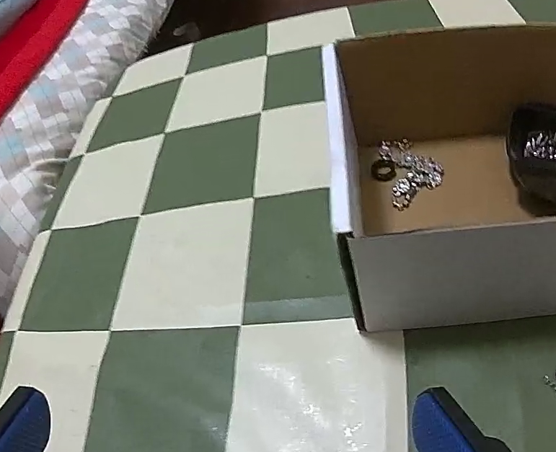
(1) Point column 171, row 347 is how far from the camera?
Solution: 8.1 inches.
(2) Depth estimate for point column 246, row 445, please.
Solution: 6.6 inches.
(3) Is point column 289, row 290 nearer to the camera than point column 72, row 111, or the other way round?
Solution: Point column 289, row 290.
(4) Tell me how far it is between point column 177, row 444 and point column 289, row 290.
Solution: 3.5 inches.
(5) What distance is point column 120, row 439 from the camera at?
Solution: 7.1 inches.
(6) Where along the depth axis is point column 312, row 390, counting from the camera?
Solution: 6.9 inches.
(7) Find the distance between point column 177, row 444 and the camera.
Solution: 6.8 inches.
